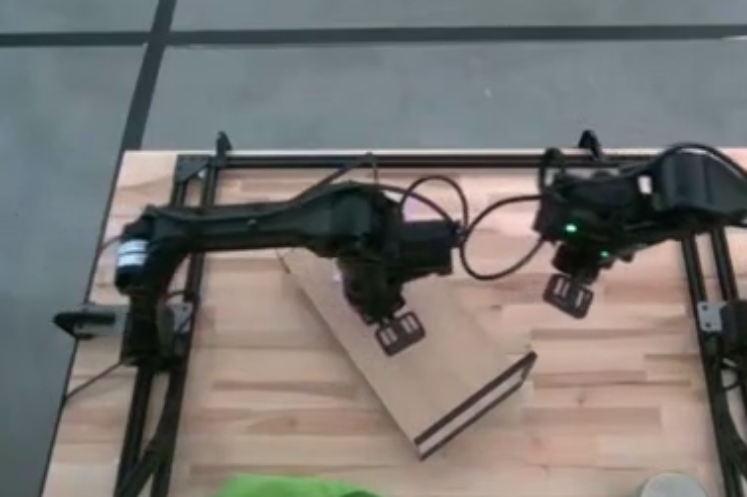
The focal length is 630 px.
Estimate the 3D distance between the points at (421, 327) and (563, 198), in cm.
24.1
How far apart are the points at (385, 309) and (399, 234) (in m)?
0.134
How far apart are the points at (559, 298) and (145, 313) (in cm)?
52.5
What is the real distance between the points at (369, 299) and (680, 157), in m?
0.384
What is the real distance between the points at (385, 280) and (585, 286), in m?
0.233
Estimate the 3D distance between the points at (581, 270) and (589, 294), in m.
0.030
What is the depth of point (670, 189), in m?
0.589
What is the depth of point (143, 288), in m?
0.685
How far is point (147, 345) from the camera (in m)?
0.895
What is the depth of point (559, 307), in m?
0.733
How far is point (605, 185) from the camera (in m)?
0.622
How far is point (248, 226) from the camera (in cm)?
63.8
